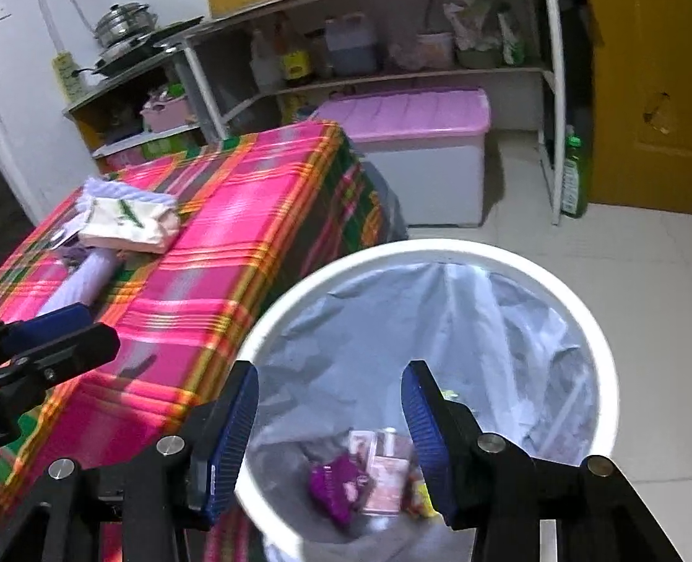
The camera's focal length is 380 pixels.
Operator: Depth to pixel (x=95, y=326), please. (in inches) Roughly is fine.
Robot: Approx. 6 inches
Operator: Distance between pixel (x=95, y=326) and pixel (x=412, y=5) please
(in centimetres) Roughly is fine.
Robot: Approx. 134 centimetres
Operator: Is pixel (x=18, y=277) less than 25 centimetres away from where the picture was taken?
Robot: No
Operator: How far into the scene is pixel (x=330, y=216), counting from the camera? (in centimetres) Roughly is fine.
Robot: Approx. 43 centimetres
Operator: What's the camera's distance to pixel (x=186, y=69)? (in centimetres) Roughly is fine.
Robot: Approx. 96 centimetres
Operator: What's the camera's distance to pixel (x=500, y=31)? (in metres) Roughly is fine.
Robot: Approx. 0.88 metres
